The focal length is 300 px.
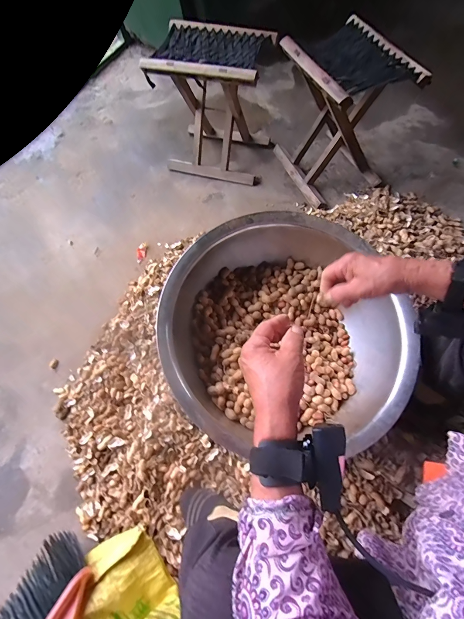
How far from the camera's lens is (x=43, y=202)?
40.01 inches

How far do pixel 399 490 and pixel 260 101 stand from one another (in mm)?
1360

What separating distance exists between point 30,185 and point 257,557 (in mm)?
1259

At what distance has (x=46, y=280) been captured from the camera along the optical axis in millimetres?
909

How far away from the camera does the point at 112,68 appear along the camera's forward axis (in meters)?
1.279

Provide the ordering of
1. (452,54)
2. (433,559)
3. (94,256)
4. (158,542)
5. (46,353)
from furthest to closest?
(452,54)
(94,256)
(46,353)
(158,542)
(433,559)

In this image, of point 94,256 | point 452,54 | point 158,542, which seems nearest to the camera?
point 158,542

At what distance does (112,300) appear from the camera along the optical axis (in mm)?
862

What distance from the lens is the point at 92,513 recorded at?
2.117 ft

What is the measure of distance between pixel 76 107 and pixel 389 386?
4.746 ft

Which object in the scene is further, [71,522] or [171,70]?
[171,70]

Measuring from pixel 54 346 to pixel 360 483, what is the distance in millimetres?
825

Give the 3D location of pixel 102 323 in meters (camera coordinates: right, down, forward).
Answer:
(-0.372, 0.039, 0.853)

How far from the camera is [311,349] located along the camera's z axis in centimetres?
61.9

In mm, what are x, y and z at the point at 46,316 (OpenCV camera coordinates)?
(-537, 21, 863)

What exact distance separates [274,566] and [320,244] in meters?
0.554

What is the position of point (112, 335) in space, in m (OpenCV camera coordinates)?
(-0.311, 0.068, 0.777)

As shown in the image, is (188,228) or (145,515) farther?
(188,228)

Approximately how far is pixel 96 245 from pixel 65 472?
633 millimetres

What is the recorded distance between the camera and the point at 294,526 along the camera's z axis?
23.6 centimetres

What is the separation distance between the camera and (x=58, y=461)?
0.706 m

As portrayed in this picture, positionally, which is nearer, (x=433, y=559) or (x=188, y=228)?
(x=433, y=559)

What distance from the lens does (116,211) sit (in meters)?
0.994
